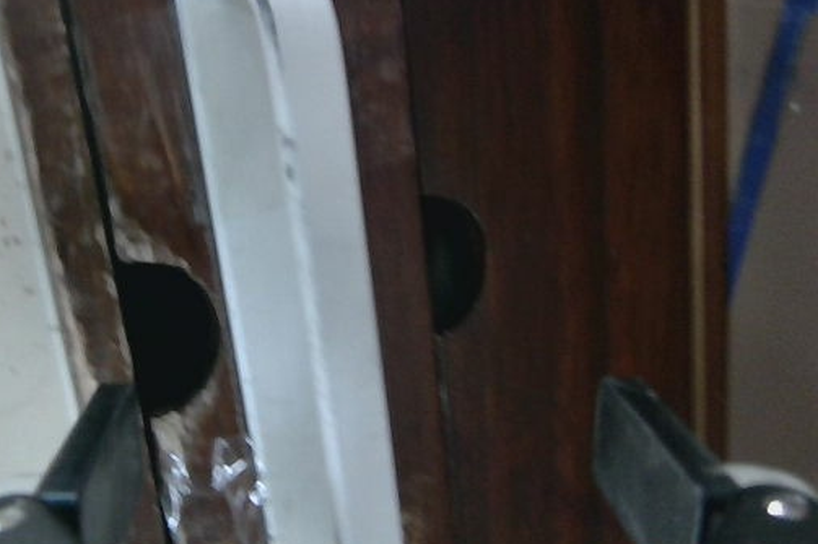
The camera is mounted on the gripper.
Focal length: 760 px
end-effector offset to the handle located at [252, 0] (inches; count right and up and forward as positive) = [-1, +3, +0]
